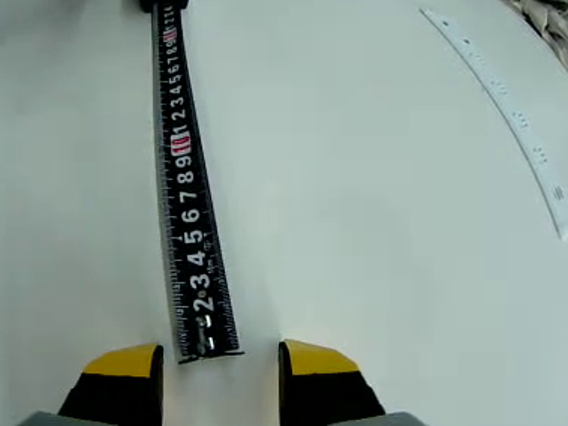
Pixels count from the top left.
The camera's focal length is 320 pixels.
In this picture, how far from the camera is pixel x=207, y=155?
[1] 6 in
[2] 4 in
[1] 6 in
Depth estimate for pixel x=361, y=140, please.
[1] 5 in
[2] 3 in
[3] 11 in
[4] 7 in
[4] 7 in
Depth estimate for pixel x=432, y=132, please.
[1] 8 in
[2] 6 in
[1] 8 in
